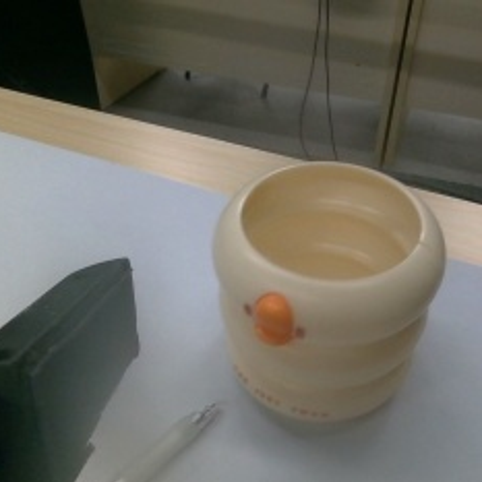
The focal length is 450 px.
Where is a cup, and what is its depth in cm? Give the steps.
Position in the image: (332, 249)
Edges: (328, 162), (328, 420)
Apparent size = 420 − 162 = 258 px
True size ≈ 12.5 cm
Distance = focal length × true size ÷ apparent size = 450 × 12.5 ÷ 258 = 21.8 cm
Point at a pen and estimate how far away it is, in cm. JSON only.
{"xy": [189, 427], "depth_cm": 21.9}
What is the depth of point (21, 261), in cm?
30.6
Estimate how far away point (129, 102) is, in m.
1.920
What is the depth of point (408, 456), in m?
0.214
